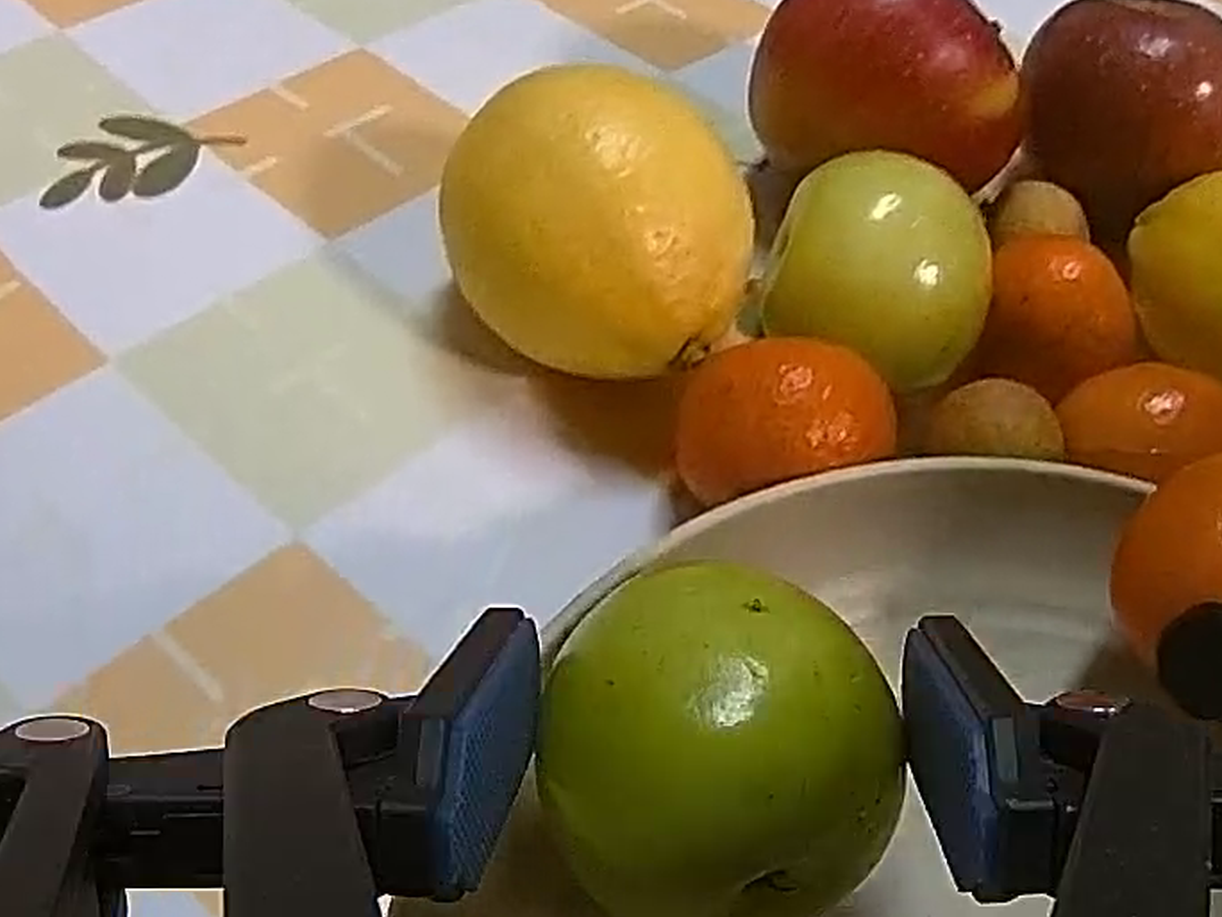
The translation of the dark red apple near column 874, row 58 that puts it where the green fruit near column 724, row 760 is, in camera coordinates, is 3.2 centimeters to the left, 10.0 centimeters down and 13.4 centimeters back.
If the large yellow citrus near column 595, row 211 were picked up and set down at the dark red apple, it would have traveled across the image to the right.
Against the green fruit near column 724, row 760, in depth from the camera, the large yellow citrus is farther.
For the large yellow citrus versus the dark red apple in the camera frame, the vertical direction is down.
